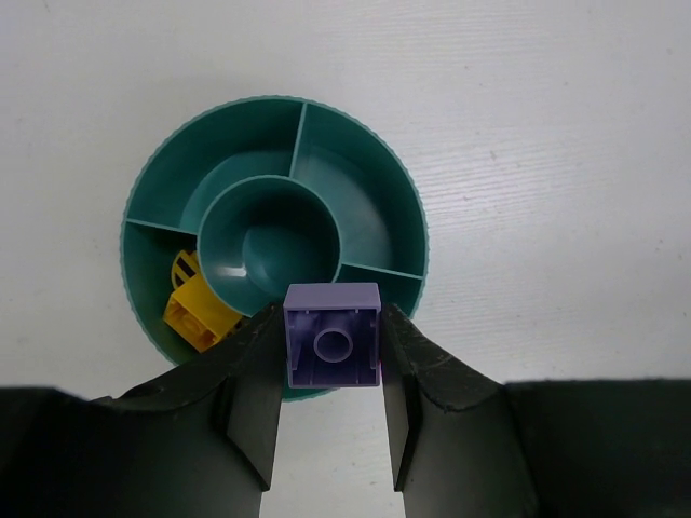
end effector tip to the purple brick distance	0.6 cm
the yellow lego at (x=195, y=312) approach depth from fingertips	3.1 cm
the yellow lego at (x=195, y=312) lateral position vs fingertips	6.9 cm to the left
